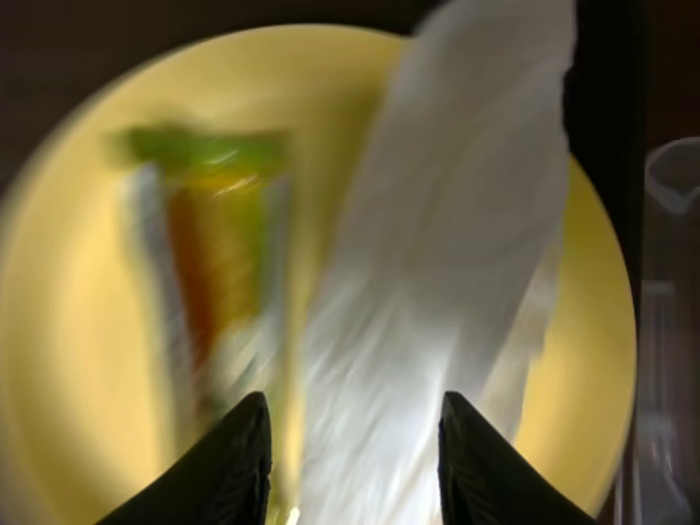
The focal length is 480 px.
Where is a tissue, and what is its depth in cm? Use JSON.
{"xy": [426, 263], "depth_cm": 13.7}
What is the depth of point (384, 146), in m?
0.138
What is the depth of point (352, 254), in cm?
14.2
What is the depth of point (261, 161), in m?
0.145
